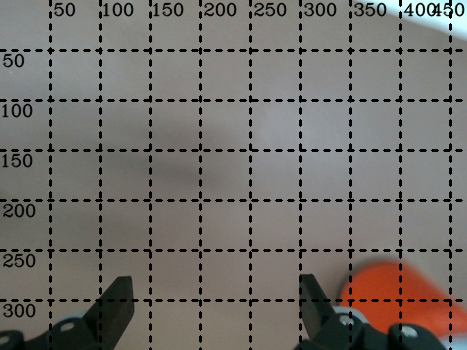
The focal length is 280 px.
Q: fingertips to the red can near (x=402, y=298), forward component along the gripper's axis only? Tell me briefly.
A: Still 0.246 meters.
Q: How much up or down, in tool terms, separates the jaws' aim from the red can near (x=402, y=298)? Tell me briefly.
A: 0.158 meters down relative to the gripper axis.
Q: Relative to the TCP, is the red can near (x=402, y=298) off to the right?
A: yes
